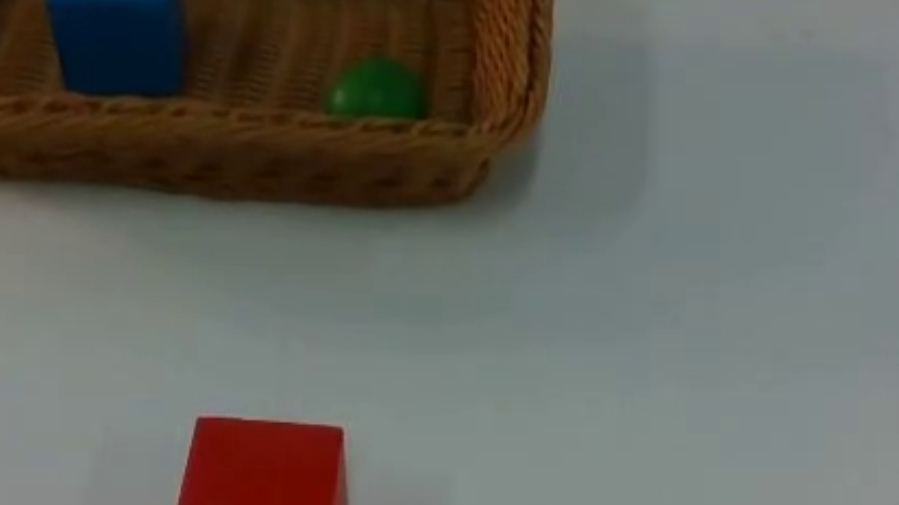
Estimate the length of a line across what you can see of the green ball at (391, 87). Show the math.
Physical span: about 3.7 cm
Endpoints: (334, 86), (423, 89)
Span in pixels = sqrt((423 - 334)^2 + (89 - 86)^2) = 89 px
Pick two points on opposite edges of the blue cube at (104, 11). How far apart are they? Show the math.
Physical span: about 5.5 cm
Endpoints: (48, 11), (181, 11)
Span in pixels = 181 - 48 = 133 px
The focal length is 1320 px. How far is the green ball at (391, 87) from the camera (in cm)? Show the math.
Distance = focal length * physical span / span in pixels = 1320 * 3.7 / 89 = 54.9 cm
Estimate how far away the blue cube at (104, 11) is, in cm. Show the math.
Distance = focal length * physical span / span in pixels = 1320 * 5.5 / 133 = 54.6 cm
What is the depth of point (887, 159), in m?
0.584
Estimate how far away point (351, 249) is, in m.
0.557
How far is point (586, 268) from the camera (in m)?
0.546
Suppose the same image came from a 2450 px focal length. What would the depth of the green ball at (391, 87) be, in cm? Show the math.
Distance = focal length * physical span / span in pixels = 2450 * 3.7 / 89 = 101.9 cm
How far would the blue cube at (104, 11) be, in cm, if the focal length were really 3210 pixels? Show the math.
Distance = focal length * physical span / span in pixels = 3210 * 5.5 / 133 = 132.7 cm
